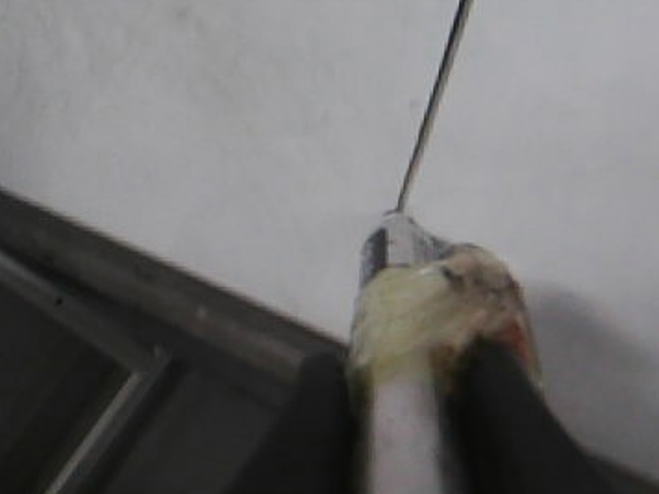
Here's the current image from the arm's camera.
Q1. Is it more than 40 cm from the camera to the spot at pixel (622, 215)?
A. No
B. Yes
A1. A. No

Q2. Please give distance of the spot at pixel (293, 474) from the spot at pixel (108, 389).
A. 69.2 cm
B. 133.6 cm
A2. B. 133.6 cm

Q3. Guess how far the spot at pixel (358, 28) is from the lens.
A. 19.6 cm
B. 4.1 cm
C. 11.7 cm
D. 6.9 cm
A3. A. 19.6 cm

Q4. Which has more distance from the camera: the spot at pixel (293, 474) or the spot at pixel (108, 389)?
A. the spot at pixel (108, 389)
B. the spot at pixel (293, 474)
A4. A. the spot at pixel (108, 389)

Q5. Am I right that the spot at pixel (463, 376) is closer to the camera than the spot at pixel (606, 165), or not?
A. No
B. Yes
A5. B. Yes

